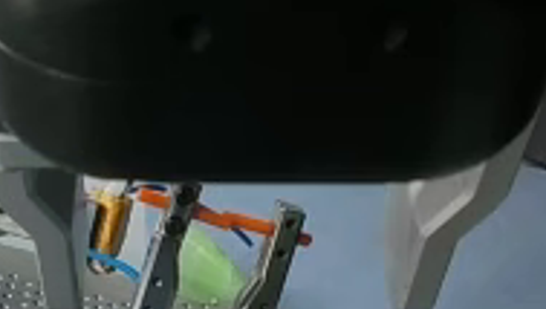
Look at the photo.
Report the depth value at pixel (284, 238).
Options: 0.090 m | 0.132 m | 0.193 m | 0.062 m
0.193 m
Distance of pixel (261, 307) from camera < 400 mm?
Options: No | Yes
Yes
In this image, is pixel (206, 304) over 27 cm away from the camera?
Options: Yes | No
Yes
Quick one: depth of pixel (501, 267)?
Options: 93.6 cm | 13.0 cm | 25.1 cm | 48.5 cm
93.6 cm
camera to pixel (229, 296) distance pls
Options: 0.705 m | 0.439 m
0.705 m
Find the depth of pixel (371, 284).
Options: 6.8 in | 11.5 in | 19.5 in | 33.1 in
33.1 in
